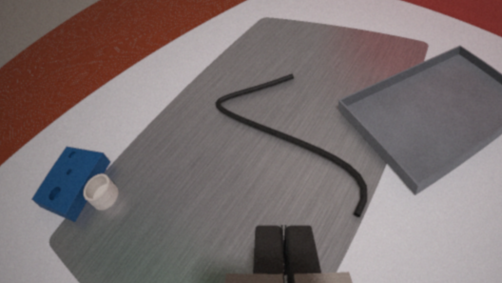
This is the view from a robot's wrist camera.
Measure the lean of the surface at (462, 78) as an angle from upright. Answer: 90 degrees
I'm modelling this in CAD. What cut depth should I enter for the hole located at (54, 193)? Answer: 0.9 cm
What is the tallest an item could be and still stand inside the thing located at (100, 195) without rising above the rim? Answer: 1.5 cm
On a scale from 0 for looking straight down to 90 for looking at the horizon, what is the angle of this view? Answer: 44 degrees
